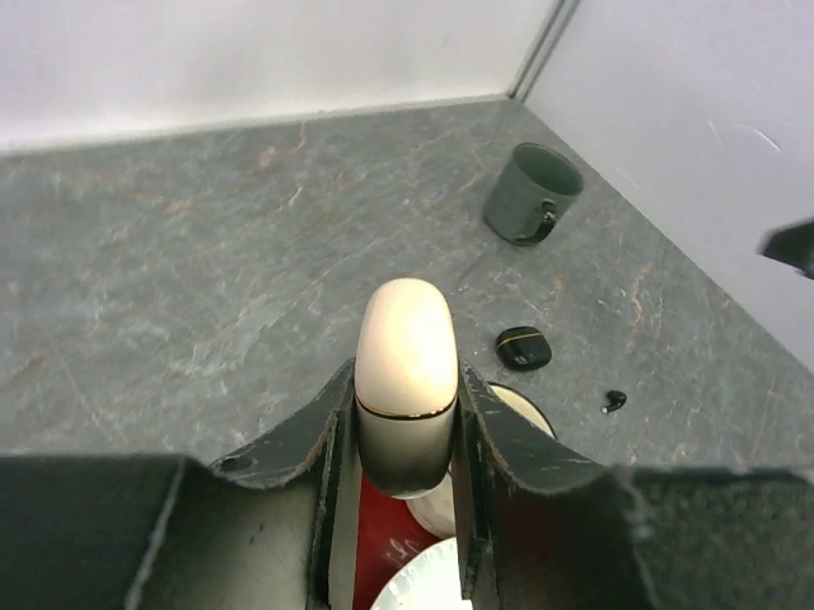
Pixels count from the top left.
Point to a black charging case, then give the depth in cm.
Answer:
<523, 347>, 47.3 centimeters
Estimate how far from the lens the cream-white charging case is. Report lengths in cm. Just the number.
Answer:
10.3
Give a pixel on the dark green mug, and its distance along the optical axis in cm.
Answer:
<532, 193>, 53.5 centimeters
